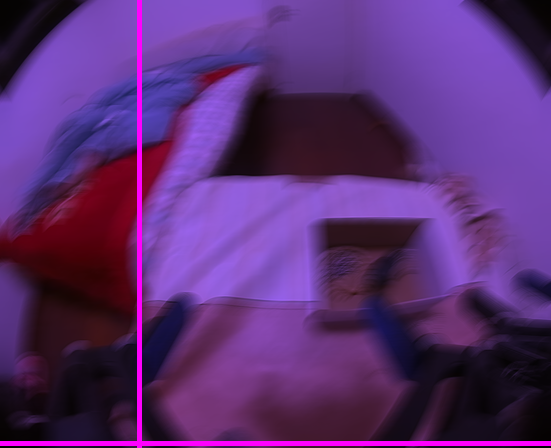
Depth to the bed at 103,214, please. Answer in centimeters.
approx. 34 cm

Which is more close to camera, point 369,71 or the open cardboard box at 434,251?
the open cardboard box at 434,251

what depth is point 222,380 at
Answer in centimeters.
approx. 22 cm

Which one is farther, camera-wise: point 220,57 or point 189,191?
point 220,57

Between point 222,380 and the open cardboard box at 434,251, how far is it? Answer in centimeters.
approx. 33 cm

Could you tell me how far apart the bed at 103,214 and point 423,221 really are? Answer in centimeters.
approx. 59 cm

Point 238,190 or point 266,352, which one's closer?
point 266,352

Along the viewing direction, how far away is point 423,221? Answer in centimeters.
approx. 26 cm

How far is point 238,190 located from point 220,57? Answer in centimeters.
approx. 161 cm

